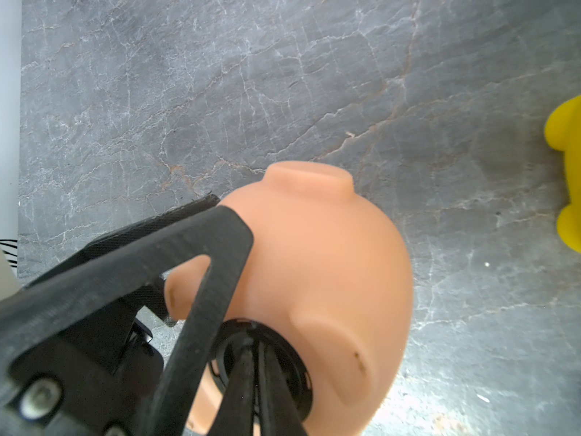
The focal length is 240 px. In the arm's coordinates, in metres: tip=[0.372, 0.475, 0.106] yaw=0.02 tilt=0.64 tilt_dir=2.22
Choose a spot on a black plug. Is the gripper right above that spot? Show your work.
Black plug: pixel (295, 362)
Spot straight below the gripper: (306, 296)
Error right in the picture: about 0.017 m (as if seen from straight overhead; perspective puts the point's pixel left of the landing spot)
Error up in the picture: about 0.005 m (as if seen from straight overhead; perspective puts the point's pixel below the landing spot)
Picture right, in the arm's axes = (cos(yaw), sin(yaw)) = (cos(0.02), sin(0.02)) = (1.000, 0.020)
Picture up, in the arm's axes = (-sin(yaw), cos(yaw)) = (-0.020, 1.000)
Move = error right * picture right + error up * picture up = 0.017 * (1.000, 0.020) + 0.005 * (-0.020, 1.000) = (0.017, 0.005) m
Goal = tip + move = (0.372, 0.475) + (0.017, 0.005) = (0.389, 0.480) m
Distance to move = sqrt(0.017^2 + 0.005^2) = 0.018 m
Lined up (within 0.02 m)? 0.018 < 0.02, so yes
